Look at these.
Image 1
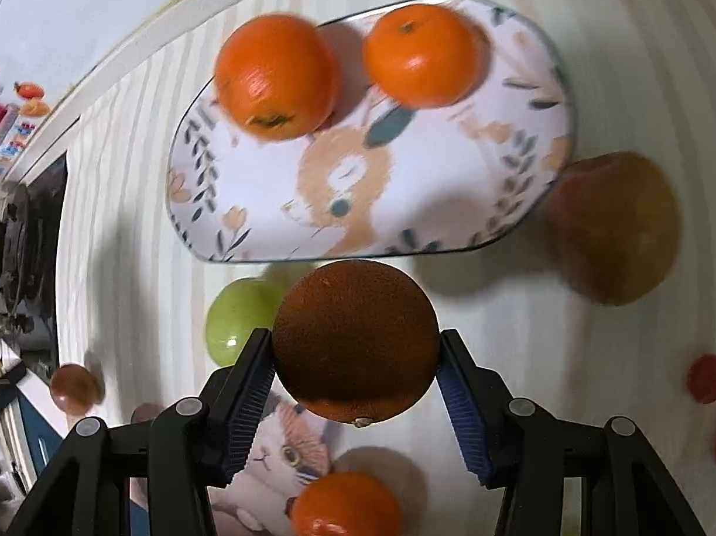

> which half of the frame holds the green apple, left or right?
left
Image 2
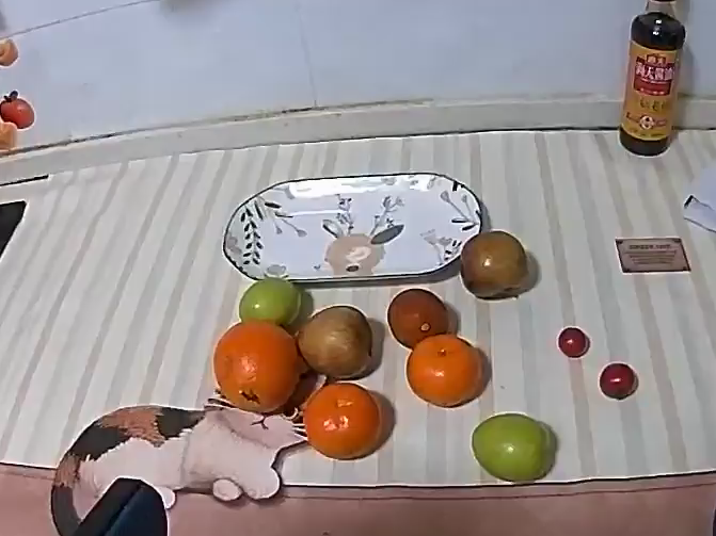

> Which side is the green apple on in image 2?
right
